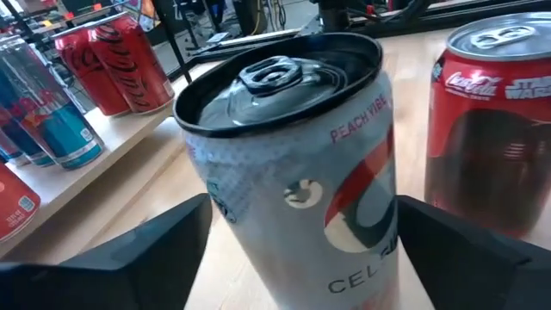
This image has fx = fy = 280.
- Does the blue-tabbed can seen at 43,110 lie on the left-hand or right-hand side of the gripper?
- Left
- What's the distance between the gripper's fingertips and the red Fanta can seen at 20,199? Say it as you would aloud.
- Two hundred seventy-five millimetres
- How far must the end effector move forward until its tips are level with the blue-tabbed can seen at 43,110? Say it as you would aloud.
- One hundred seventy-eight millimetres
